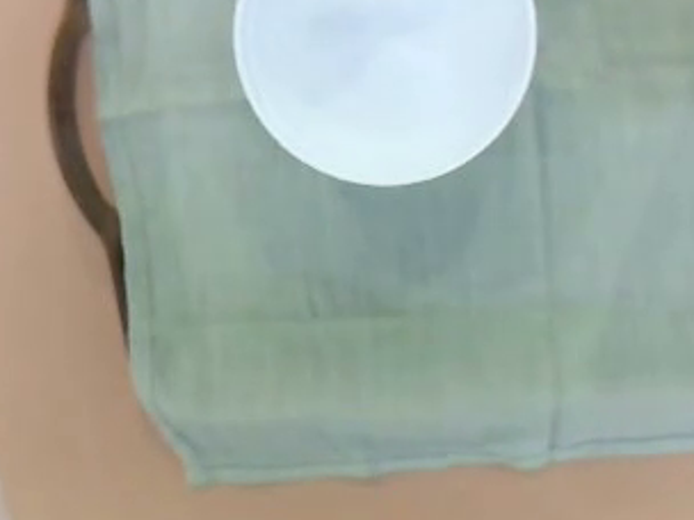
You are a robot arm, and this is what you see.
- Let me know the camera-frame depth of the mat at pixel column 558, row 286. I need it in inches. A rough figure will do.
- 14 in.
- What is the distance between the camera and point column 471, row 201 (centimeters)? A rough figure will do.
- 36 cm.
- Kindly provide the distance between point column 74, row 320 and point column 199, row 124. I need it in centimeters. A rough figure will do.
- 12 cm.
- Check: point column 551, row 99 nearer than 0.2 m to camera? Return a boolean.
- False
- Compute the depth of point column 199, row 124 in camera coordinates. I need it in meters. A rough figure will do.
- 0.35 m.
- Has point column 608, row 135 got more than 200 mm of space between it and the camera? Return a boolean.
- True
